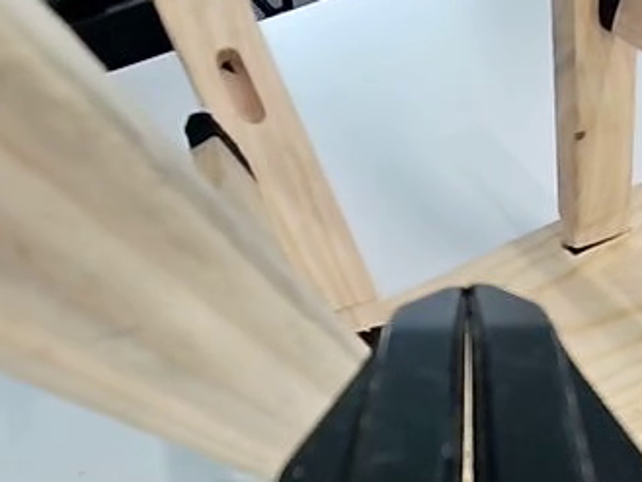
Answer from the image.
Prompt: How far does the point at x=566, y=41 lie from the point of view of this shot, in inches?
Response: It's 9.3 inches away.

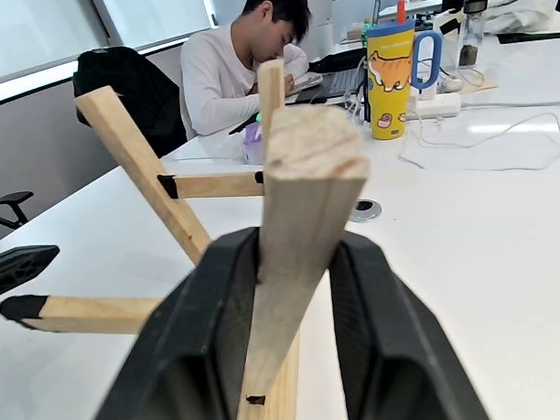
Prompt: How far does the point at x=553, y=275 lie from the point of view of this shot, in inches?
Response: It's 9.6 inches away.

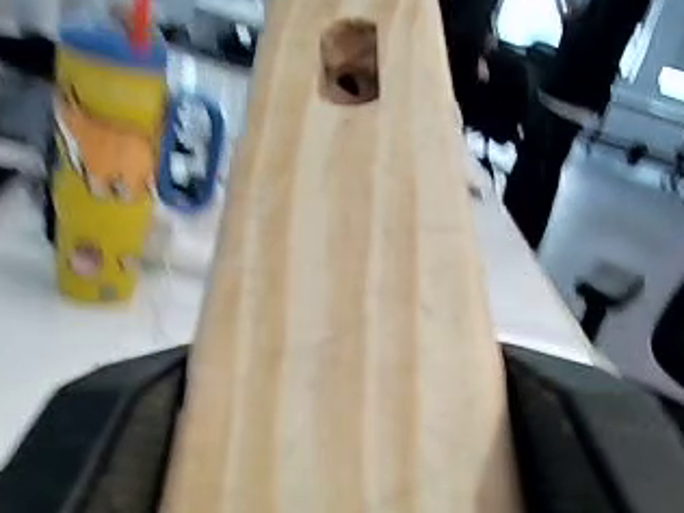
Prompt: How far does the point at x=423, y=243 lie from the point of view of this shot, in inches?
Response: It's 3.6 inches away.

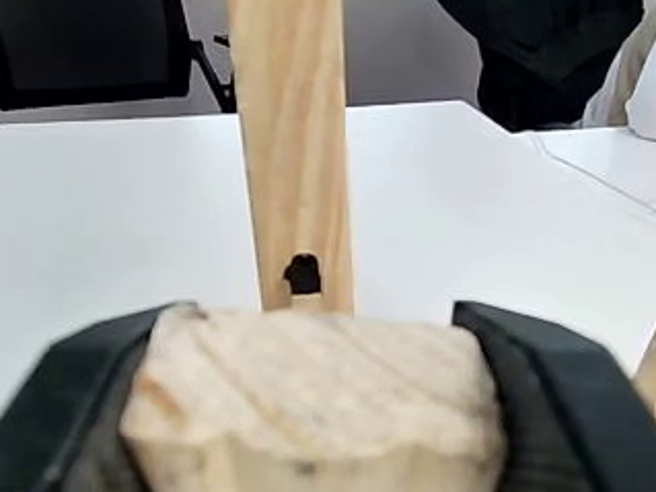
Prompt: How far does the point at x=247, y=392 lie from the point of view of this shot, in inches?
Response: It's 2.9 inches away.

